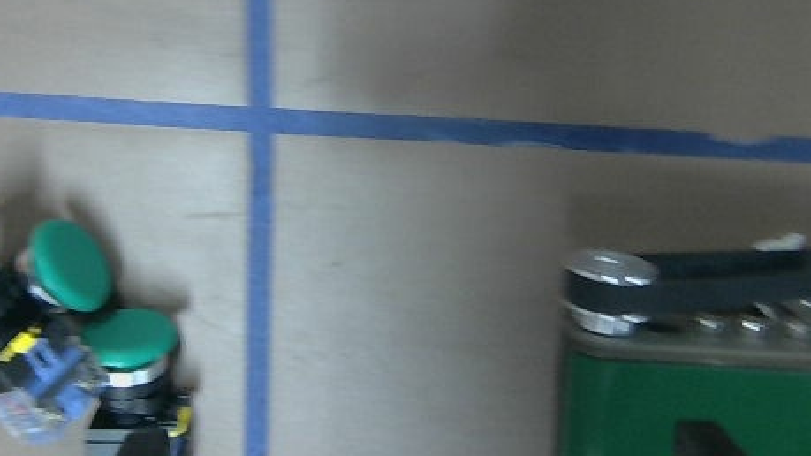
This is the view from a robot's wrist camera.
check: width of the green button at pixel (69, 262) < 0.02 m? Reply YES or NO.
NO
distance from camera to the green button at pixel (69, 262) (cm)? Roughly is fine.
31
